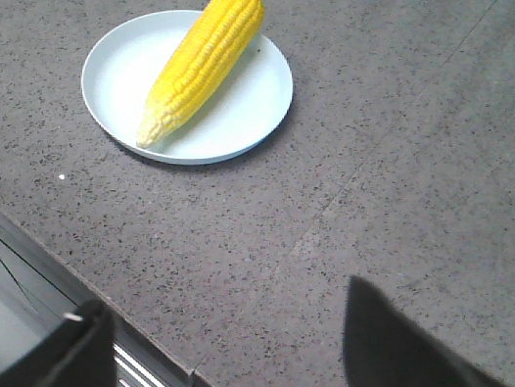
By how much should the gripper move forward to bring its tips level with the plate located at (124, 63)?
[A] 63.3 centimeters [B] 37.0 centimeters
B
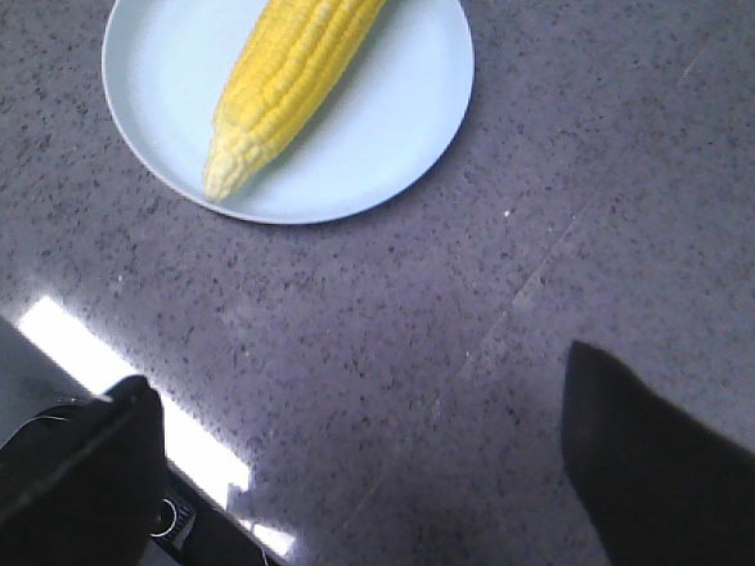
By how much should the gripper move forward to bring its tips level with the corn located at (318, 16)?
[A] 21.0 centimeters [B] 11.0 centimeters
A
